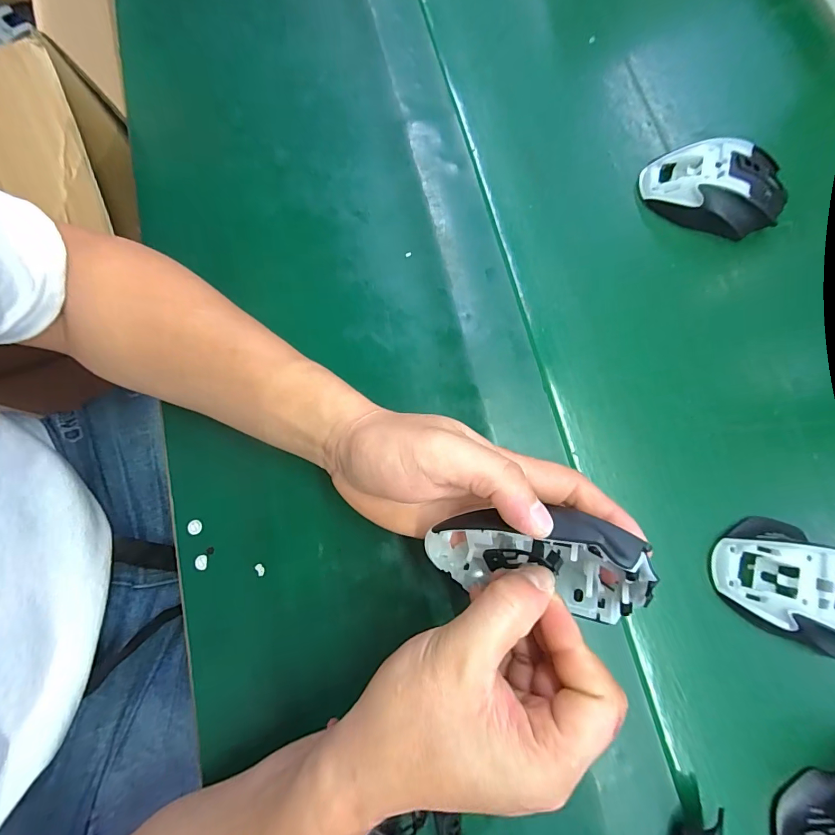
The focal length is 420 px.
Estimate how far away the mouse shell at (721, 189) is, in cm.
35.1
